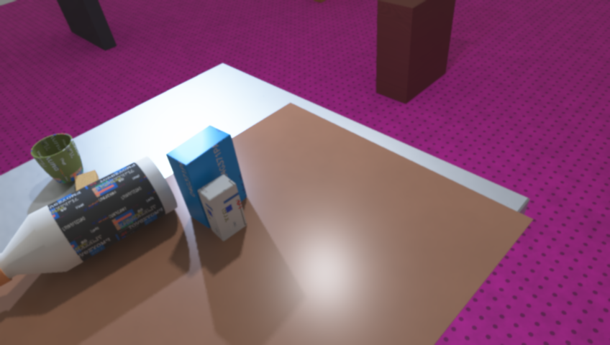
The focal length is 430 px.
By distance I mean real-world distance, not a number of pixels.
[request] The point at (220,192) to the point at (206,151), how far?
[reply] 4 centimetres
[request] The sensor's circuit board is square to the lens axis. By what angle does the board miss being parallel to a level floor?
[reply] 49°
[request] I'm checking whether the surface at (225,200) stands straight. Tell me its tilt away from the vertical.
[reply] 0°
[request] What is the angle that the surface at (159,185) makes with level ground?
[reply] 56°
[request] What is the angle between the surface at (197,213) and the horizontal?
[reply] 90°
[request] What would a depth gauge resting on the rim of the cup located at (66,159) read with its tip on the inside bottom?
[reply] 5 centimetres
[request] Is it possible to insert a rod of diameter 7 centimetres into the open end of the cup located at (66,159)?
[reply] no
